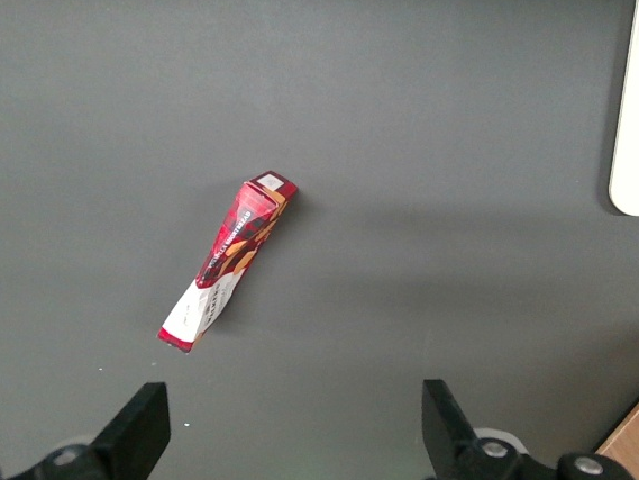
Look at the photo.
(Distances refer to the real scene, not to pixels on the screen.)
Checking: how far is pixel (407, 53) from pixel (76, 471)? 48.1 cm
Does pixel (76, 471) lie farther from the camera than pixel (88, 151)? No
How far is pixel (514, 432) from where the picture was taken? 59.8 cm
